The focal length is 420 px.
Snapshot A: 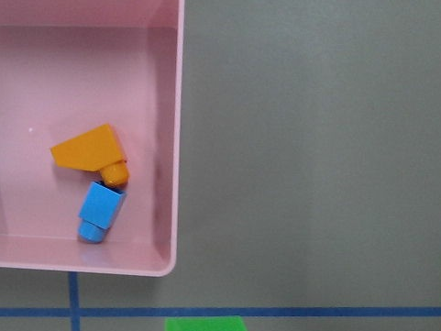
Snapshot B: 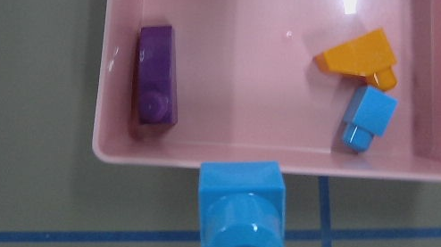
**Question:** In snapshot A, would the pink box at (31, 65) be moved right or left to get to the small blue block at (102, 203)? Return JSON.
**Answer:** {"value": "right"}

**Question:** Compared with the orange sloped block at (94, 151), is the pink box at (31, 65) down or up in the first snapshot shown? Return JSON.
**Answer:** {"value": "up"}

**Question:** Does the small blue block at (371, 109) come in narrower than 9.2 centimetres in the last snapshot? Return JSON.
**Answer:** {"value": true}

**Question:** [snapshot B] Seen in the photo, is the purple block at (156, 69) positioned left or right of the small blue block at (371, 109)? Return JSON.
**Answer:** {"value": "left"}

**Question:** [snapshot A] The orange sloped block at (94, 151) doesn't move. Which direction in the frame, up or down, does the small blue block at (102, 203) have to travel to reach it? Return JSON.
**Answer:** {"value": "up"}

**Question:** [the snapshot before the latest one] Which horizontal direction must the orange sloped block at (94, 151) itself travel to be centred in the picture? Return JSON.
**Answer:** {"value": "right"}

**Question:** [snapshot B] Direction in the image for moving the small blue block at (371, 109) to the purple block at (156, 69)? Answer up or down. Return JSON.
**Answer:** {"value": "up"}

